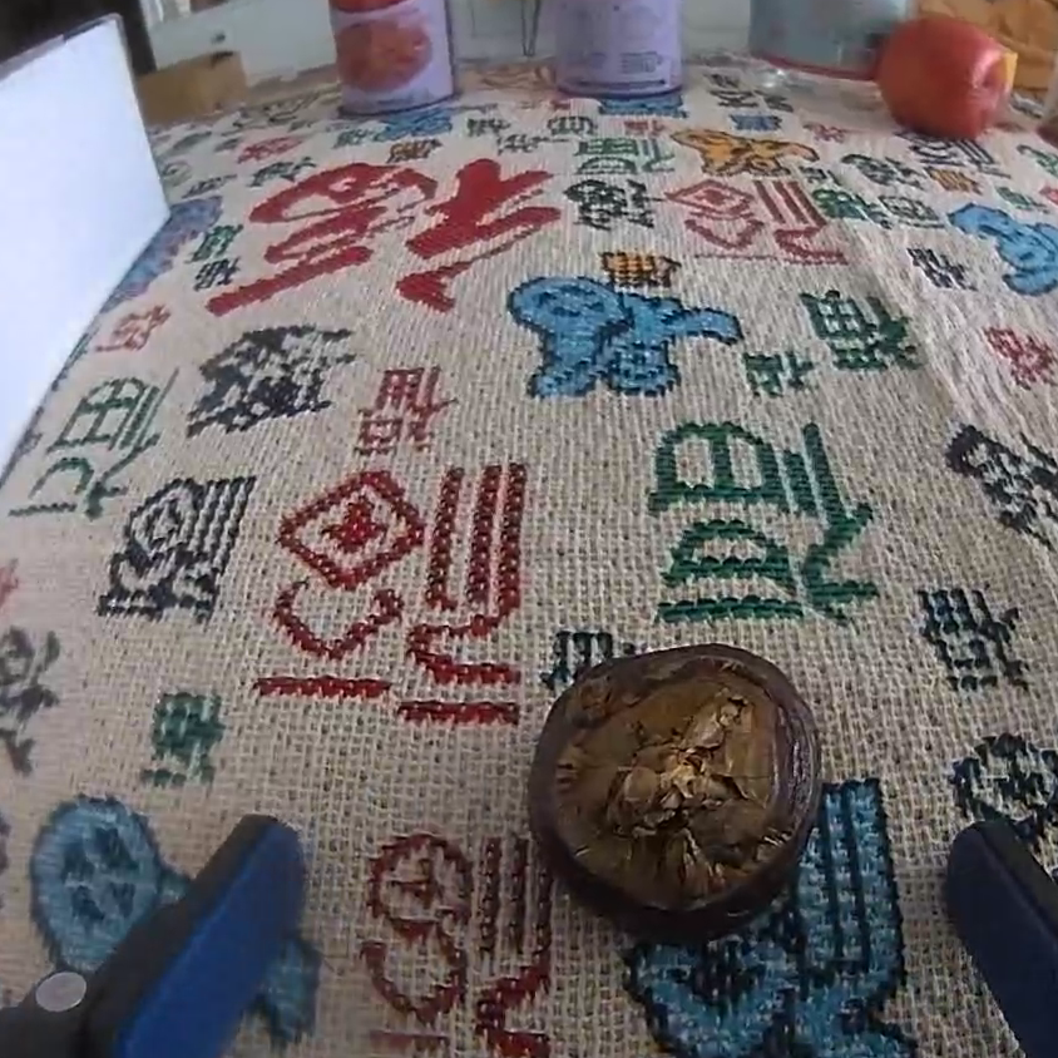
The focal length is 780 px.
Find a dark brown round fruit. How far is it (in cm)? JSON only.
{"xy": [675, 789], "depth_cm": 9.1}
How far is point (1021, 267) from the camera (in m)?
0.220
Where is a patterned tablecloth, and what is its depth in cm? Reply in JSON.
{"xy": [756, 381], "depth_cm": 17.8}
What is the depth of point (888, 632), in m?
0.134
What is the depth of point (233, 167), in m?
0.291
